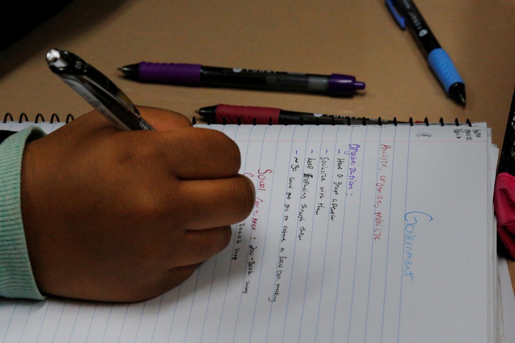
I'm wondering whether the blue rubber grip at (443,68) is less wide than 0.9 inches. Return a boolean. -> True
I'm wondering whether the purple rubber grip at (170,73) is less wide than 1 inch. Return a boolean. -> True
I'm wondering whether the pen grip at (247,114) is less wide than 0.9 inches. Return a boolean. -> True
I'm wondering whether the pen in hand at (96,89) is less wide than 1 inch. Return a boolean. -> True
Does a 1 inch opening suffice to grasp the ballpoint pen at (243,79) across its width? Return a boolean. -> True
Estimate the distance from the camera to the pen in hand at (96,89). Write numbers in words. -> Thirteen inches.
what length is the ballpoint pen at (243,79)
Write numbers in words. -> Six inches.
